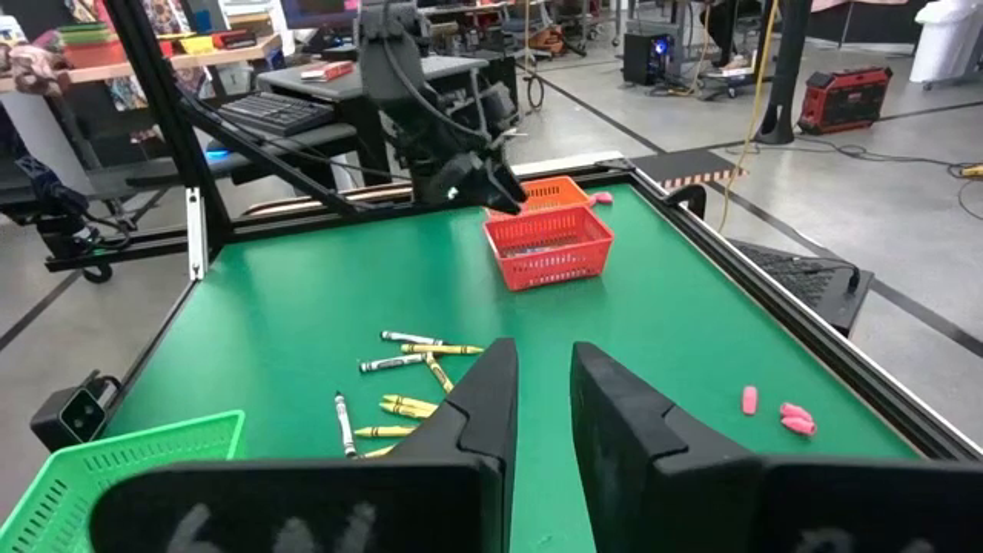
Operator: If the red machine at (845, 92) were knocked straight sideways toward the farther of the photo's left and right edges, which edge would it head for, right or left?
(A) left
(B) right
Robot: (A) left
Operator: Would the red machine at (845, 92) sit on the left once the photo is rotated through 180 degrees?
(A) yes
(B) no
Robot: (A) yes
